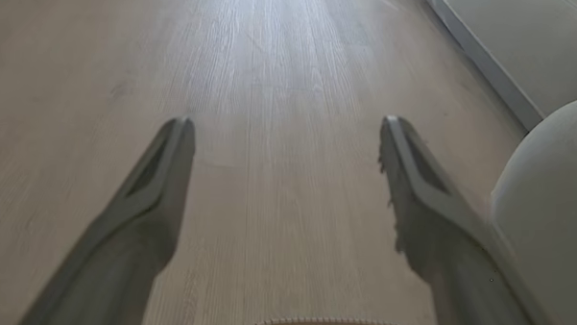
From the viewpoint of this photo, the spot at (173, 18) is 131cm away.
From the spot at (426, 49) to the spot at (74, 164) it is 103cm.
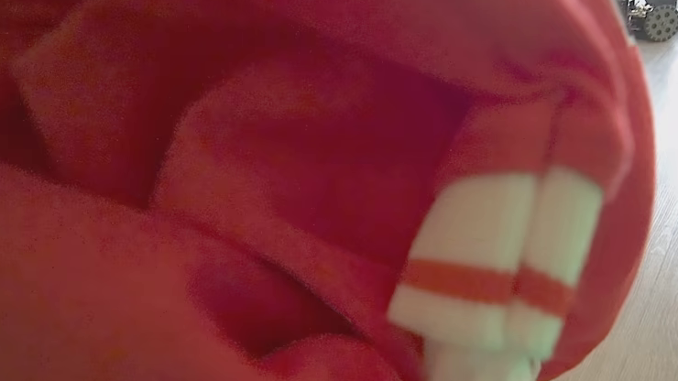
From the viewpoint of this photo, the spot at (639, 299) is 74cm away.
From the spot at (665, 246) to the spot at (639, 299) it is 19cm.
